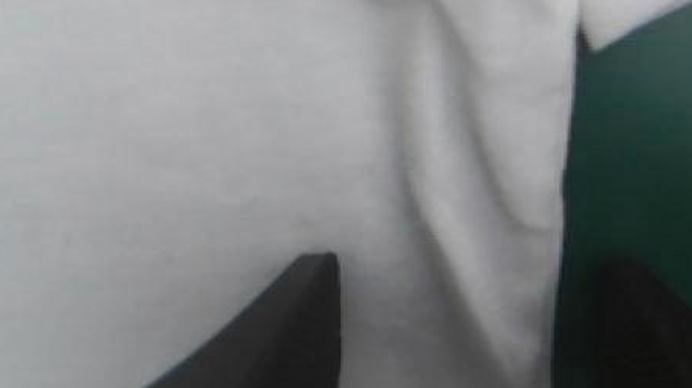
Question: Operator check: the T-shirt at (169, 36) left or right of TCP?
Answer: Left, judging by the image.

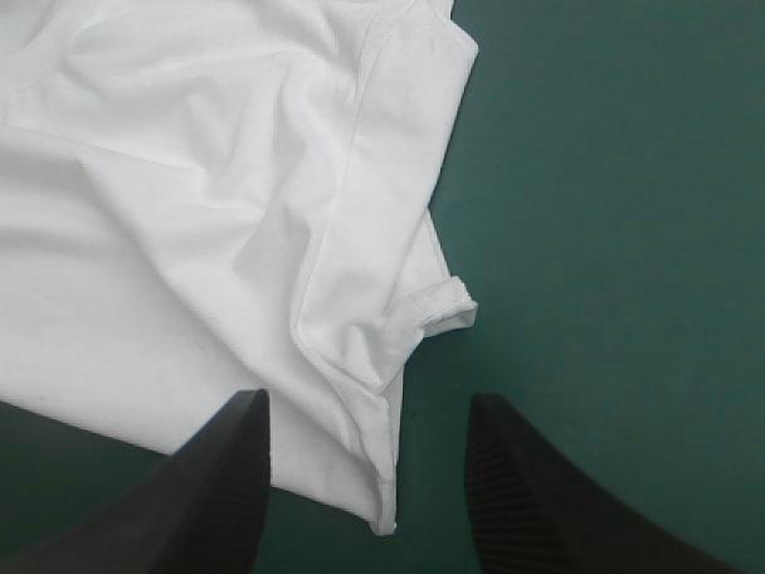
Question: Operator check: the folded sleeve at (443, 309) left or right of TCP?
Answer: Right, judging by the image.

